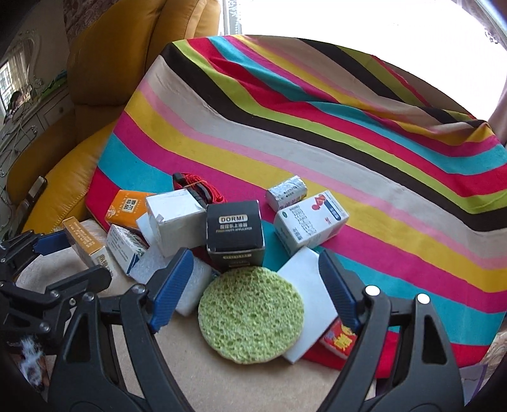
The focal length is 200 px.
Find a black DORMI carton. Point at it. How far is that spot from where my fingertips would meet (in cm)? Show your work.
Where the fingertips would meet: at (257, 252), depth: about 12.9 cm
Black DORMI carton: at (235, 233), depth: about 12.4 cm
Forward = object depth - fingertip depth = 12.4 - 12.9 = -0.5 cm
Right of the fingertips: about -1.4 cm
Down from the fingertips: about -1.4 cm
Distance = sqrt(forward^2 + right^2 + down^2) = sqrt((-0.5)^2 + (-1.4)^2 + (-1.4)^2) = 2.0 cm
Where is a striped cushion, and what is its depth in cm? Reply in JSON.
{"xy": [349, 143], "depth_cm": 31.9}
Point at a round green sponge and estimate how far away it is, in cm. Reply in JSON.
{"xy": [250, 315], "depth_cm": 11.9}
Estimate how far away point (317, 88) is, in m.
0.394
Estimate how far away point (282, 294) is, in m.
0.127
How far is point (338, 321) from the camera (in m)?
0.128
